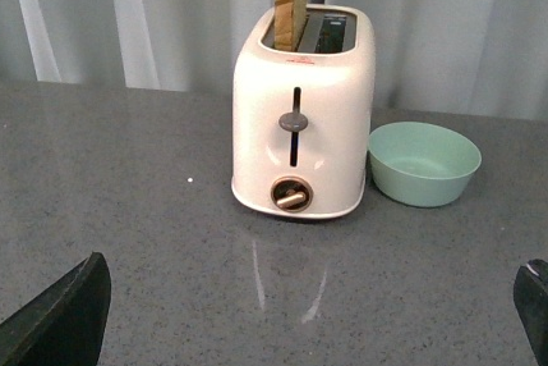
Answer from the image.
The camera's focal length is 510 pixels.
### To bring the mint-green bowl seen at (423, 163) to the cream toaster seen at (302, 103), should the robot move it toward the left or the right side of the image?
left

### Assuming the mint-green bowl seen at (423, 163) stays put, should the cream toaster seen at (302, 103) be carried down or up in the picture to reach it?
down

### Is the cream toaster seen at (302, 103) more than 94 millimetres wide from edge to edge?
yep

